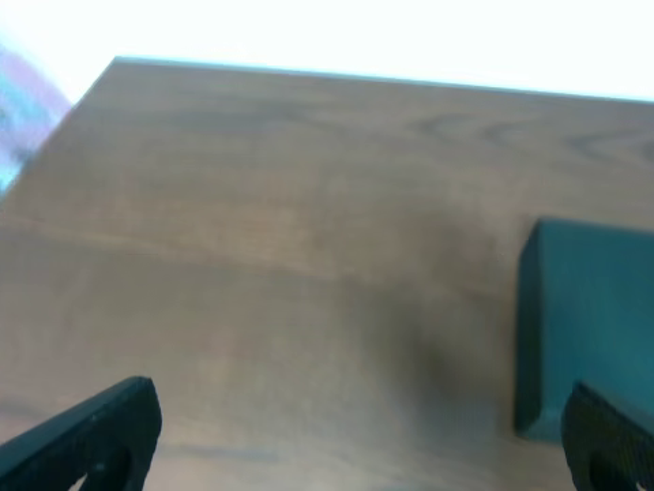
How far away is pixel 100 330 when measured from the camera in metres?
0.46

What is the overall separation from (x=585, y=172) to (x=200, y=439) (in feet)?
1.69

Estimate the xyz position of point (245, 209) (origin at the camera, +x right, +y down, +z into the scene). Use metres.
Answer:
(-0.095, -0.043, 0.535)

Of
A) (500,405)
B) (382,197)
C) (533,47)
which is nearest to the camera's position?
(500,405)

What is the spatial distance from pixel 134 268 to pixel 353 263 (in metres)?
0.24

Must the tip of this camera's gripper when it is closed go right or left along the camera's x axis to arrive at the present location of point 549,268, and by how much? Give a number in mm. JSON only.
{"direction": "right", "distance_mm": 182}

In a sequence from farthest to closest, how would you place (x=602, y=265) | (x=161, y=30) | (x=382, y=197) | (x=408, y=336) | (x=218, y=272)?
1. (x=161, y=30)
2. (x=382, y=197)
3. (x=218, y=272)
4. (x=408, y=336)
5. (x=602, y=265)

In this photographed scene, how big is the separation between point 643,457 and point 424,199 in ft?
1.53

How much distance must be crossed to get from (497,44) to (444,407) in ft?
1.58

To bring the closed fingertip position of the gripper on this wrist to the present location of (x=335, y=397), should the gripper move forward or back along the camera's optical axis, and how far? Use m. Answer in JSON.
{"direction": "forward", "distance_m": 0.308}

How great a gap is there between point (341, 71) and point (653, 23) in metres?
0.41

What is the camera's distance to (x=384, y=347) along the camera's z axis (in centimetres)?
42.4

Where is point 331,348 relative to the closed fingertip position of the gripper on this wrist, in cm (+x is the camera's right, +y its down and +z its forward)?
(-0.1, 6.5, 33.4)

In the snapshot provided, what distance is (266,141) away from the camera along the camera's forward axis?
0.60 metres

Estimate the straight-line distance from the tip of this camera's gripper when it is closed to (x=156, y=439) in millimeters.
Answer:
45

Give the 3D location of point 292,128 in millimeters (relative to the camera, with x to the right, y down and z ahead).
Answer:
(-46, -159, 607)

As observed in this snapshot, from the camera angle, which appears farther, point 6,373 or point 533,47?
point 533,47

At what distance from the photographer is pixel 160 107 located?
0.66 metres

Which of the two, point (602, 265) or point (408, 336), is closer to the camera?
point (602, 265)

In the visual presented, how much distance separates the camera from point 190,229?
525 mm

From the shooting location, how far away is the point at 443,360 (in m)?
0.41

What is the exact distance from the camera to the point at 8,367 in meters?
0.45

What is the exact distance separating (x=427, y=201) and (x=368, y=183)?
0.07 metres

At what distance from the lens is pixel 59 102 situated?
89.1 cm

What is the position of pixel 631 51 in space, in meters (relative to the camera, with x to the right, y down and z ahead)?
(0.402, -0.257, 0.552)

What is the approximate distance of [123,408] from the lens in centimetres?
8.5

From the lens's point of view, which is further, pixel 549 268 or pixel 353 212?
pixel 353 212
